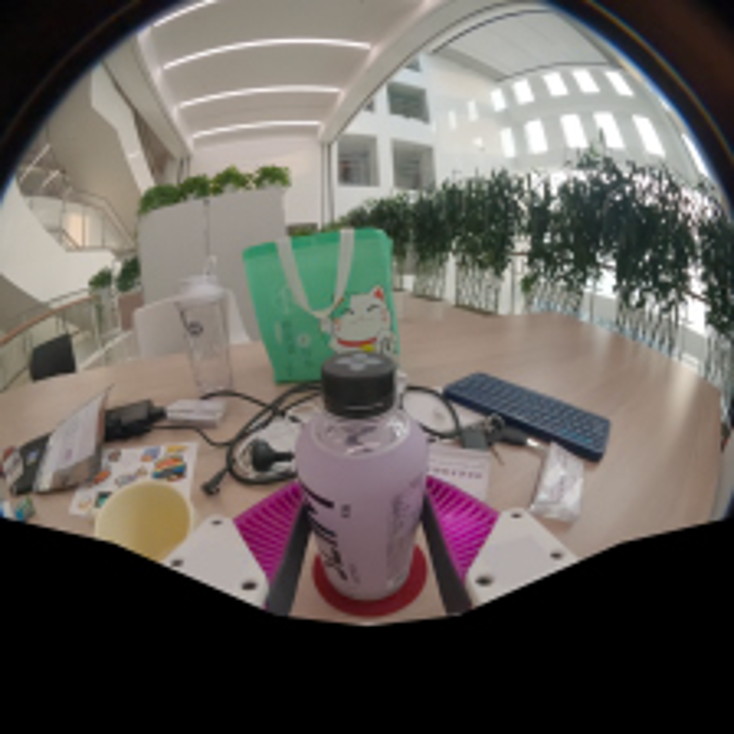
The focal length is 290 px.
Find the dark keyboard. Give the pixel, then the depth in cm. Answer: (529, 411), 36.5 cm
